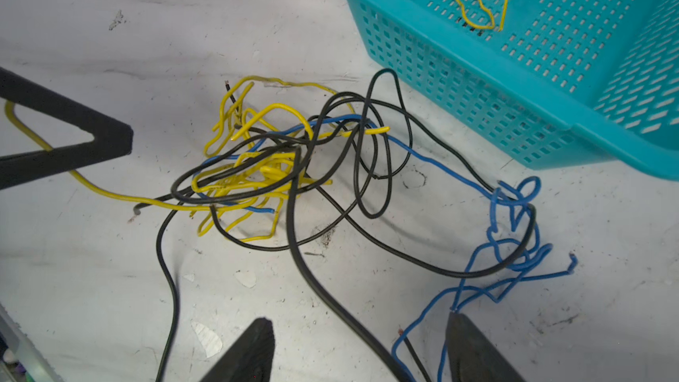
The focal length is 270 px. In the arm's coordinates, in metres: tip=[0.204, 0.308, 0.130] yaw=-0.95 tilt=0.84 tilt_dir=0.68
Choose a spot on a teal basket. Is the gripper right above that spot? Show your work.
Teal basket: pixel (606, 75)
Where the gripper would land: (364, 307)
Offset right in the image ~ 0.226 m
Offset up in the image ~ 0.182 m
Image right, in the arm's axes = (cos(yaw), sin(yaw)) = (cos(-0.95), sin(-0.95)) = (0.582, -0.813)
Image up, in the arm's axes = (-sin(yaw), cos(yaw)) = (0.813, 0.582)
Move = offset right * image right + offset up * image up = 0.226 * (0.582, -0.813) + 0.182 * (0.813, 0.582) = (0.279, -0.078) m
Target = tip + move = (0.204, 0.308) + (0.279, -0.078) = (0.483, 0.230) m
Distance to move = sqrt(0.279**2 + (-0.078)**2) = 0.290 m
Lined up (within 0.02 m)? 0.290 >= 0.02, so no
